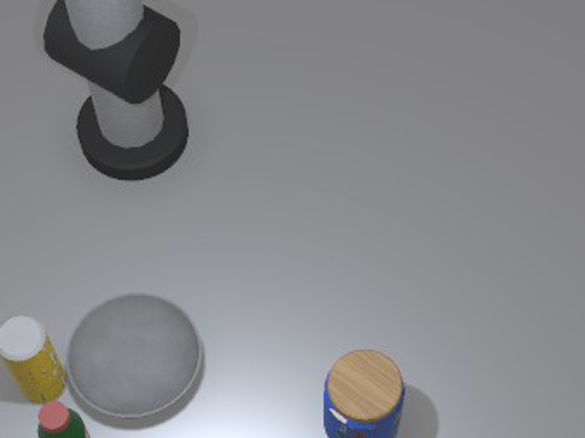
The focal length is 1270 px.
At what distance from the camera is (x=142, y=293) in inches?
57.01

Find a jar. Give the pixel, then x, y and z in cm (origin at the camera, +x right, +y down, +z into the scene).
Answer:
[362,402], at (7.2, 18.9, 129.8)

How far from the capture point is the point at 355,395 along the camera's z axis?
4.272 feet

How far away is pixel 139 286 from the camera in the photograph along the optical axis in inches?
58.91

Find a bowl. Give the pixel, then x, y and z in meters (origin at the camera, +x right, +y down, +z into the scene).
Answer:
[134, 355], at (-0.181, 0.156, 1.449)

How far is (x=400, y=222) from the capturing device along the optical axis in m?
1.533

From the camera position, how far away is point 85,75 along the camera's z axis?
141.5 centimetres

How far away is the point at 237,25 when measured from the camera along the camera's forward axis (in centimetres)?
168.0

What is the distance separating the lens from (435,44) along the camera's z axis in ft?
5.451
